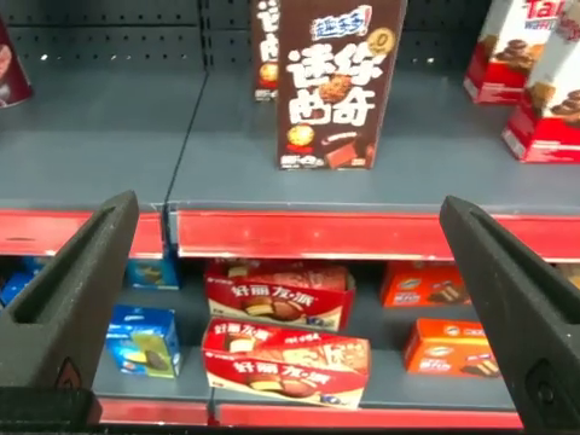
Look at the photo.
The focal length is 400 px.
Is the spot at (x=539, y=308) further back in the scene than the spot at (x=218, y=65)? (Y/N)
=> N
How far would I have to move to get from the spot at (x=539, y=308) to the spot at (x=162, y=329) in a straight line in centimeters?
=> 54.8
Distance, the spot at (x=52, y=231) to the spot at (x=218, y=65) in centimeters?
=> 32.2
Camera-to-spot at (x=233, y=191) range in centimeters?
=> 34.7
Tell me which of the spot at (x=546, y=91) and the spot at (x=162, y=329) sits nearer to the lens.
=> spot at (x=546, y=91)
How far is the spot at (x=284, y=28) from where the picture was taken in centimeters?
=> 28.7
